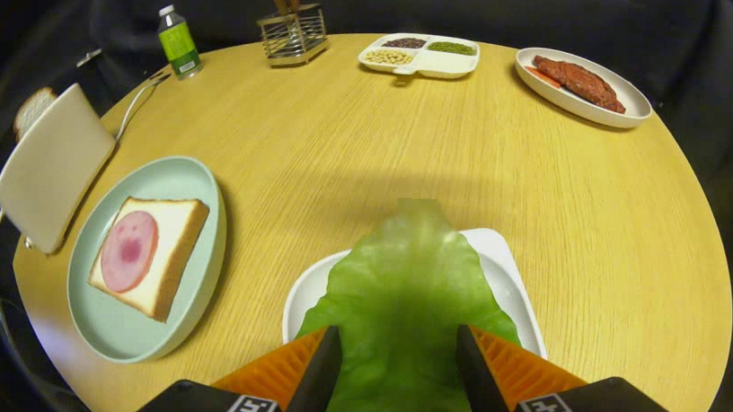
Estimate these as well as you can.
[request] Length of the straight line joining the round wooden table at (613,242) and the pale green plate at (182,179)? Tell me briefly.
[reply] approx 14.1in
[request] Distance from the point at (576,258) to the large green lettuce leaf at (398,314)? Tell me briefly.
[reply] Roughly 5.0in in a straight line.
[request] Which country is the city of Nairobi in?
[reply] Kenya
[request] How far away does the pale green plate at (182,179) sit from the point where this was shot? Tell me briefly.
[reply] Around 9.1in.
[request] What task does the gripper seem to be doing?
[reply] Handling a lettuce leaf, likely for a sandwich
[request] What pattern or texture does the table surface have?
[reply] Fine wood grain
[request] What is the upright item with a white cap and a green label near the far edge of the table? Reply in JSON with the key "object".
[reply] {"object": "bottle"}
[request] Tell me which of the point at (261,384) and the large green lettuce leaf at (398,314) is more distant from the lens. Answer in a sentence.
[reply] It would be the large green lettuce leaf at (398,314).
